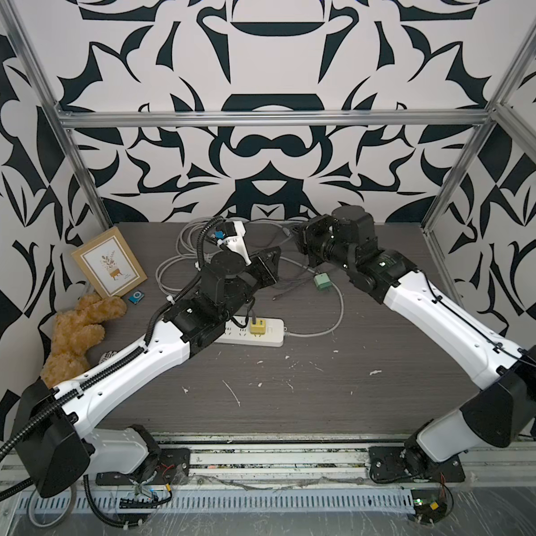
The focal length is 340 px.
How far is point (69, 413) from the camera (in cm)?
40.8
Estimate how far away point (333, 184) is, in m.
1.145
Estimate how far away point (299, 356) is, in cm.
92.9
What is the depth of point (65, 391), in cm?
42.7
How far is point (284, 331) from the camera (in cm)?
94.6
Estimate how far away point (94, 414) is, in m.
0.421
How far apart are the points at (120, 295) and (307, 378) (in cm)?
59.3
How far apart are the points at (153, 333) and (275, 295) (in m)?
0.582
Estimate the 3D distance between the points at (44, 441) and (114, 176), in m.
0.885
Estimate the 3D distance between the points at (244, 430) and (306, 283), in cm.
46.3
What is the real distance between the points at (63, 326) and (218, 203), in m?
0.610
